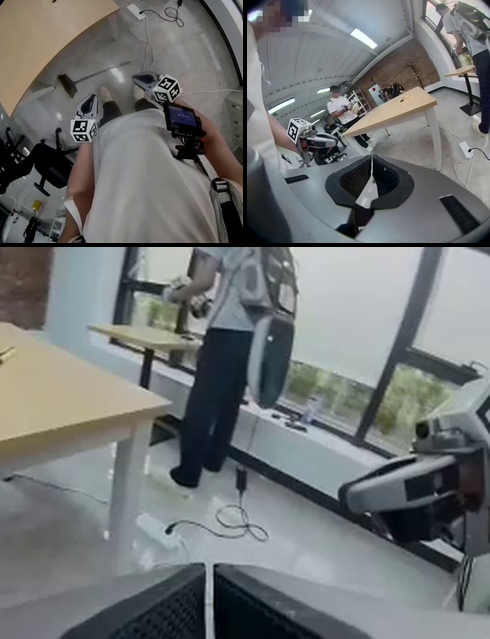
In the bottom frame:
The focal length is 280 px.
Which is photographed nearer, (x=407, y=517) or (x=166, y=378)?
(x=407, y=517)

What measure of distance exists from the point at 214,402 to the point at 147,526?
672 millimetres

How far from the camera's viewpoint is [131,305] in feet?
8.032

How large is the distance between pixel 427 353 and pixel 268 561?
5.349ft

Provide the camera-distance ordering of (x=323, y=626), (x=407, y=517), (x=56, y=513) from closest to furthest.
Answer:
1. (x=323, y=626)
2. (x=407, y=517)
3. (x=56, y=513)

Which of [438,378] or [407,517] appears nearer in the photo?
[407,517]

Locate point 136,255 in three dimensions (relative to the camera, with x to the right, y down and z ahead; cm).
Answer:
(-100.1, -182.9, 225.7)

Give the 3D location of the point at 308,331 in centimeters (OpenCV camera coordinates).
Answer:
(47.5, -79.7, 194.3)

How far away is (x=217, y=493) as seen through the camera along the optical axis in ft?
5.347

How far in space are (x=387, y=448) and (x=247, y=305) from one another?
140.9cm

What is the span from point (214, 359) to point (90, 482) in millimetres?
883

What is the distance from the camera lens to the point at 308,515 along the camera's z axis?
1749 millimetres

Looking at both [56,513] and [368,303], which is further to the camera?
[368,303]

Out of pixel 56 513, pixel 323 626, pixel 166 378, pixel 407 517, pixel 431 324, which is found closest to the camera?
pixel 323 626

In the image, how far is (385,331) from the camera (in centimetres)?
175.3

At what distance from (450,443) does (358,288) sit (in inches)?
74.64

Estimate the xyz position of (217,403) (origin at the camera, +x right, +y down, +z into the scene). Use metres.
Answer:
(-0.133, -0.197, 1.396)

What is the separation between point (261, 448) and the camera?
201.6 cm

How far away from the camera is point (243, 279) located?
1.159 metres

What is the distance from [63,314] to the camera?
253.9 cm

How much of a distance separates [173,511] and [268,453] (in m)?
0.886

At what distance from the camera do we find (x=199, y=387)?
4.438ft

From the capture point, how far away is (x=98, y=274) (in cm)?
217.1
